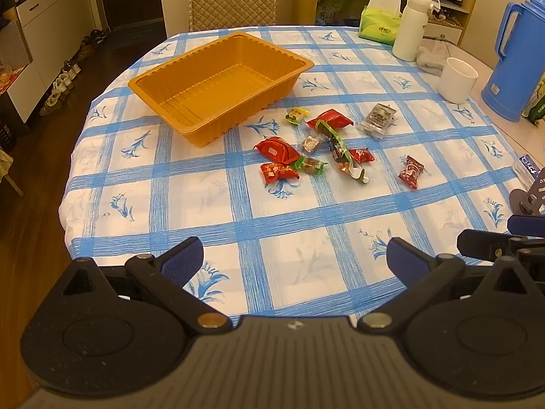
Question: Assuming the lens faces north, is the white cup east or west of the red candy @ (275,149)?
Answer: east

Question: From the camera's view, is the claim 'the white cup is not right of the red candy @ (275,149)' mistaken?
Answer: yes

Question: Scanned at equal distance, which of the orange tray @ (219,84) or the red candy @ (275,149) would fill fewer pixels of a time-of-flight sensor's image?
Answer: the red candy

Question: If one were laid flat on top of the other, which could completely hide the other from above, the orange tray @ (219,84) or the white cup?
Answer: the orange tray

